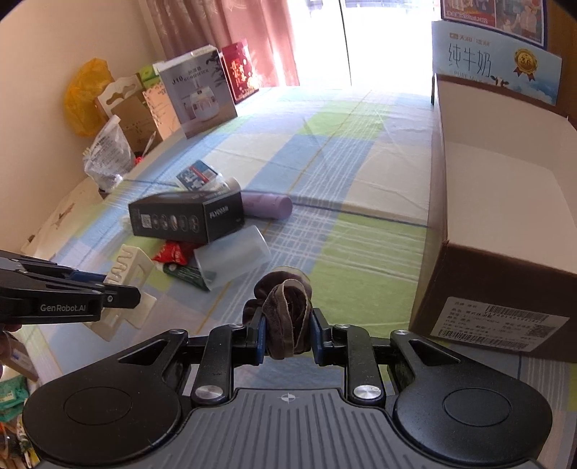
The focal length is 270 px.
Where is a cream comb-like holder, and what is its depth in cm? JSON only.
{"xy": [125, 271], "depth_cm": 19.1}
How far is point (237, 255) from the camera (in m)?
0.268
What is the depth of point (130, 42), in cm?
127.4
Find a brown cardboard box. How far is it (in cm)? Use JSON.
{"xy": [497, 280], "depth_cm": 11.4}
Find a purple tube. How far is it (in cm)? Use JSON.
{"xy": [257, 204], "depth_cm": 31.9}
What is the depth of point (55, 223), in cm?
108.7
